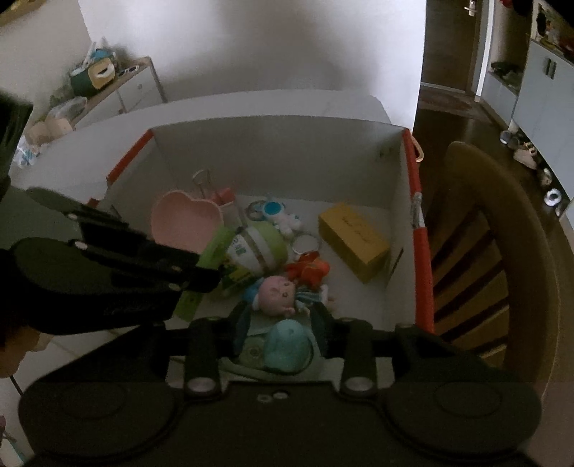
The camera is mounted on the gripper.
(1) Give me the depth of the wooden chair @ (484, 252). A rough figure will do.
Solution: approximately 0.31 m
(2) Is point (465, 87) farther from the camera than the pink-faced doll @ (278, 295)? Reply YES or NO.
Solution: YES
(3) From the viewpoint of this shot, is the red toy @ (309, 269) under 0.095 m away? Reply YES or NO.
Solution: NO
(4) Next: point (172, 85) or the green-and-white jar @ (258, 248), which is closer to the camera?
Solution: the green-and-white jar @ (258, 248)
